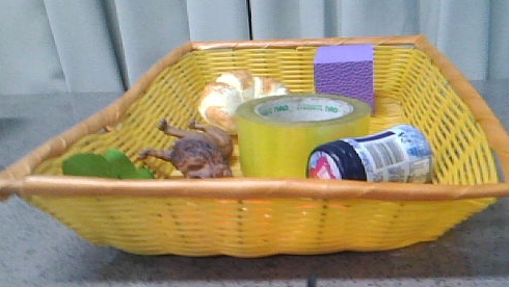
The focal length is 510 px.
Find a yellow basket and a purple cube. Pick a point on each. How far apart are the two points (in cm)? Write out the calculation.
Yellow basket: at (236, 216), depth ≈ 27.5 cm
Purple cube: at (342, 66), depth ≈ 51.0 cm
Gap across the image ≈ 16.0 cm
Depth gap = 51.0 − 27.5 = 23.5 cm
Straight-line distance = √(gap across the image² + depth gap²) = √(16.0² + 23.5²) = 28.4 cm
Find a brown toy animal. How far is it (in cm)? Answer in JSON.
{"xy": [201, 153], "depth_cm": 39.1}
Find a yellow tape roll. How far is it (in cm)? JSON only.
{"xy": [282, 127], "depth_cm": 37.4}
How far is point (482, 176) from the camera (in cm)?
29.7
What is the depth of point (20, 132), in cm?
59.9
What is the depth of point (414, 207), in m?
0.268
